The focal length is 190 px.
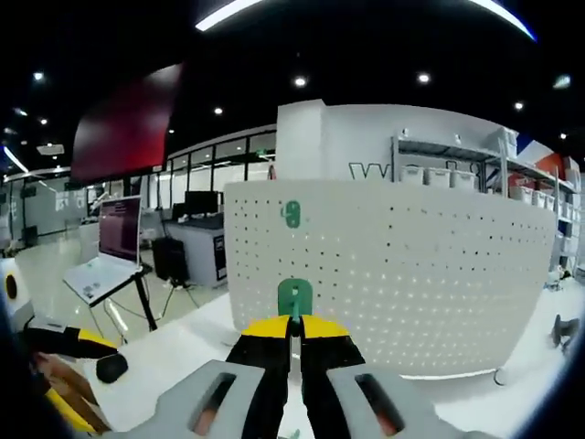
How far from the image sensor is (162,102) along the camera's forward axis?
0.36 m

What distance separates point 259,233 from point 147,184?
19.963ft

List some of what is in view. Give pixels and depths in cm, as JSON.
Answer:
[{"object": "green hook", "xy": [292, 214], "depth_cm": 32.1}]

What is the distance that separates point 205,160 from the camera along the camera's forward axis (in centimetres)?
432.2

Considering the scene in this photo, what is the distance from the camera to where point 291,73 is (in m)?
2.25

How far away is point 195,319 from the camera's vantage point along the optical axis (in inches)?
18.15

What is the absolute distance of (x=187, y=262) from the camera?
2168 mm

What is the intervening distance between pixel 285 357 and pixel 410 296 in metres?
0.27

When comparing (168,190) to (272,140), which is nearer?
(272,140)

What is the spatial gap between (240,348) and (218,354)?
39.9cm

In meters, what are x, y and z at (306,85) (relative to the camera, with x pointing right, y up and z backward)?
(0.175, 2.297, -2.545)

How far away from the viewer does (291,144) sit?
2.58 m

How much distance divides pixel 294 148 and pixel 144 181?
4.80m

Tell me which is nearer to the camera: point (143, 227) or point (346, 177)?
point (346, 177)

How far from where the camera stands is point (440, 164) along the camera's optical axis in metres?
2.00

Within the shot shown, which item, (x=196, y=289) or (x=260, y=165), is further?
(x=260, y=165)

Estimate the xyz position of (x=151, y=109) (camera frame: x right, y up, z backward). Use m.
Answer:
(-0.413, 0.334, -0.357)

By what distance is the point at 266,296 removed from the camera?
37.0 cm
